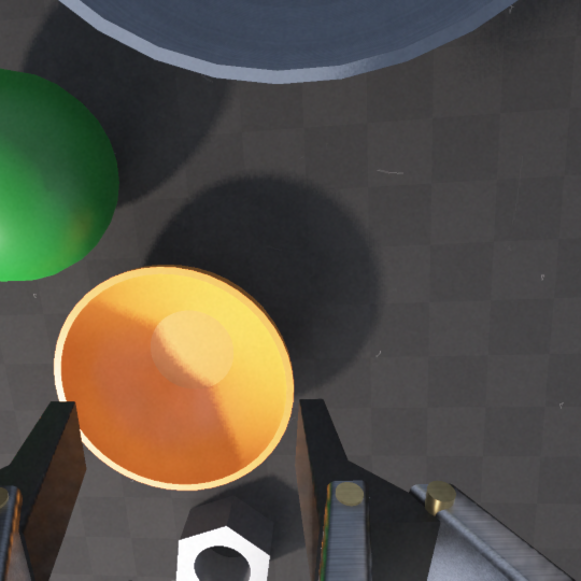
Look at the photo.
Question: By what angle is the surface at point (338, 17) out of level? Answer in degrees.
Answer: 49 degrees

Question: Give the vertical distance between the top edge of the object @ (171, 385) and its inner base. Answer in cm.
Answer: 3.2 centimetres

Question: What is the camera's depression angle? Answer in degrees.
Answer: 73 degrees

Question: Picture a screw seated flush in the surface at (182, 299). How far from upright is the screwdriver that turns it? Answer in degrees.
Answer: 36 degrees

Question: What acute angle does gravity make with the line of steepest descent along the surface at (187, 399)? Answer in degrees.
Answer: 56 degrees

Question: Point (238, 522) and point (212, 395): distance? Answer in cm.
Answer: 5.6 centimetres

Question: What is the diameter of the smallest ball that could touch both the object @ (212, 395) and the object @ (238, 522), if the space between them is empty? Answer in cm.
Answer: 3.0 centimetres

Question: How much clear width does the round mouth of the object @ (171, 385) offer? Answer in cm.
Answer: 8.2 centimetres

